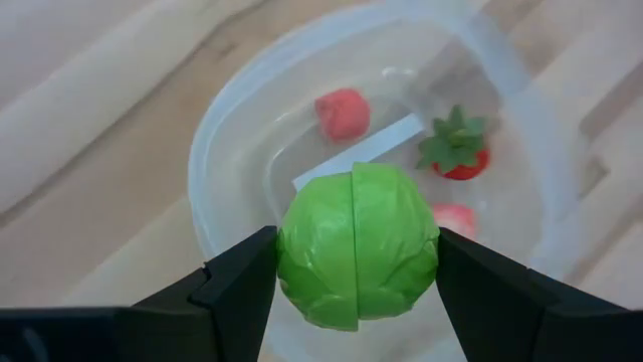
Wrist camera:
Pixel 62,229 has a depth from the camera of 165 millimetres.
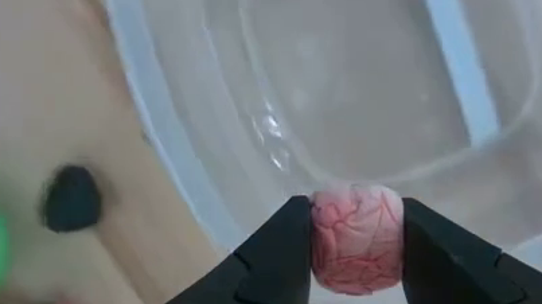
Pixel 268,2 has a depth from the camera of 175 millimetres.
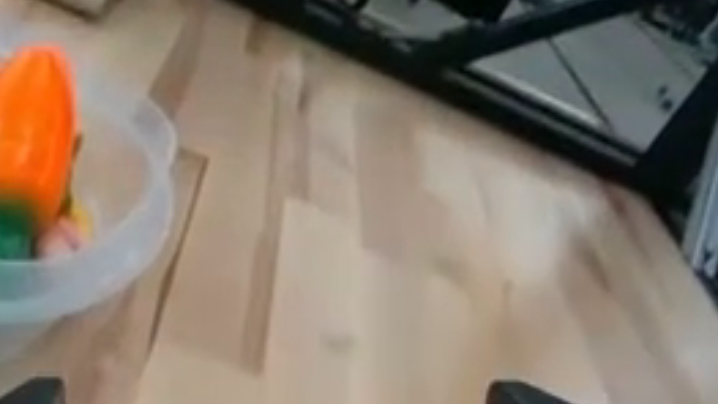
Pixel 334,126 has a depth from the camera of 429 millimetres.
